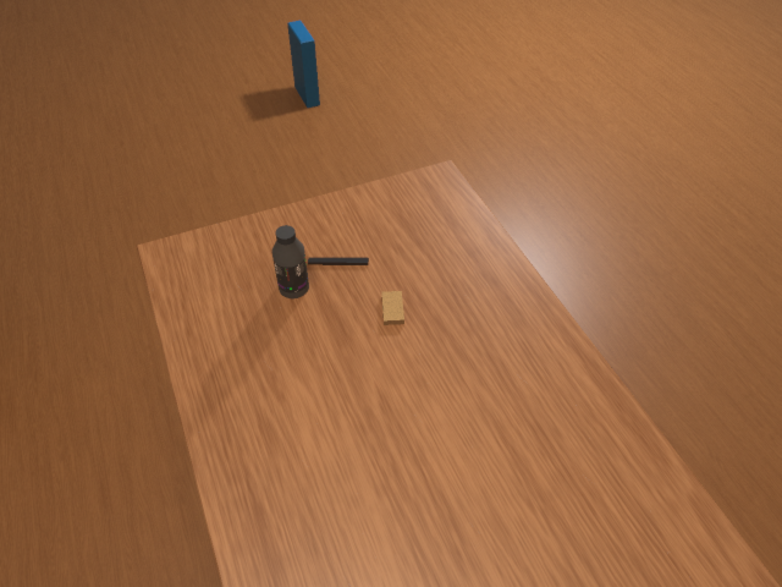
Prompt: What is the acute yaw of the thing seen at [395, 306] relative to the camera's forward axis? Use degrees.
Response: 4

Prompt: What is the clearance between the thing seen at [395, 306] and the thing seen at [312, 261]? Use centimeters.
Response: 7.4

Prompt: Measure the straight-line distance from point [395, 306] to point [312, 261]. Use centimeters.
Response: 17.7

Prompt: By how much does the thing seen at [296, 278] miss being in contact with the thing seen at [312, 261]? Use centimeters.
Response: 2.9

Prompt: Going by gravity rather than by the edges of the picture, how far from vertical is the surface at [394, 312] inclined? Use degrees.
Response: 90

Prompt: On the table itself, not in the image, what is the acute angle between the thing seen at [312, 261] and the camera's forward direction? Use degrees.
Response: 90

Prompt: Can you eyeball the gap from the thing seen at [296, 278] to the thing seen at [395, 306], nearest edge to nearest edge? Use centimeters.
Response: 12.3

